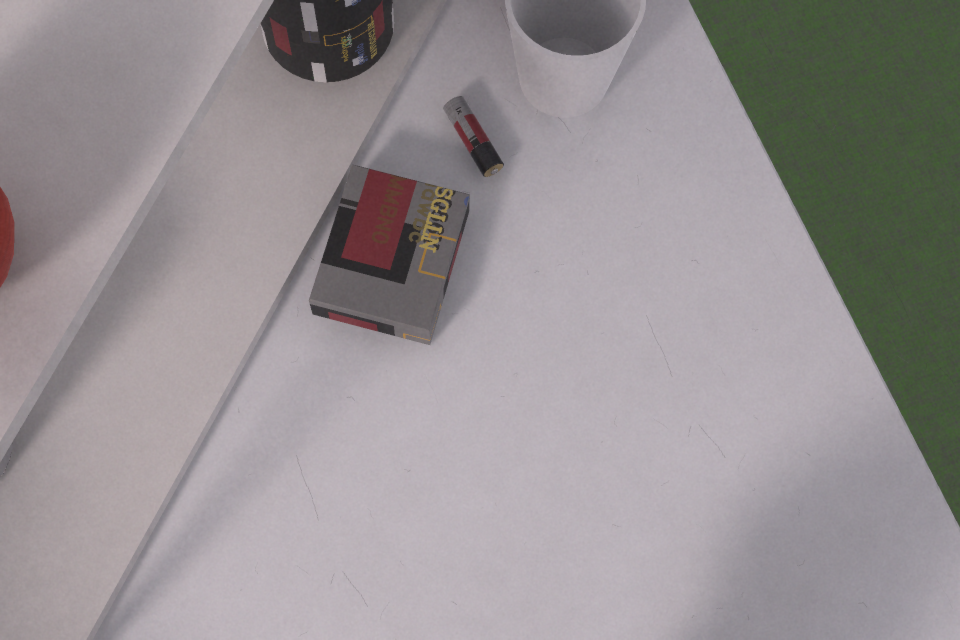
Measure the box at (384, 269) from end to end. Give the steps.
Physical size ≈ 9.0 cm
Edges: (367, 328), (411, 179)
Size in the image = sqrt((411 - 367)^2 + (328 - 179)^2) = 155 px
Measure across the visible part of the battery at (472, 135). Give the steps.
Physical size ≈ 5.3 cm
Edges: (451, 99), (495, 173)
Size in the image = sqrt((495 - 451)^2 + (173 - 99)^2) = 86 px
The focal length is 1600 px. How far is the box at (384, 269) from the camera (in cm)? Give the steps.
Distance = focal length * physical size / size in the image = 1600 * 9.0 / 155 = 92.9 cm
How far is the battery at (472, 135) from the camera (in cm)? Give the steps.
Distance = focal length * physical size / size in the image = 1600 * 5.3 / 86 = 98.6 cm
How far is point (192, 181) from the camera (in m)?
0.938
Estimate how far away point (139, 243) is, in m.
0.926
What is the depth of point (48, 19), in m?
0.674
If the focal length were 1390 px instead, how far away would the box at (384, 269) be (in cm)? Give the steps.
Distance = focal length * physical size / size in the image = 1390 * 9.0 / 155 = 80.7 cm
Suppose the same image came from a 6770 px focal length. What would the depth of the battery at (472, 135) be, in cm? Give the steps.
Distance = focal length * physical size / size in the image = 6770 * 5.3 / 86 = 417.2 cm
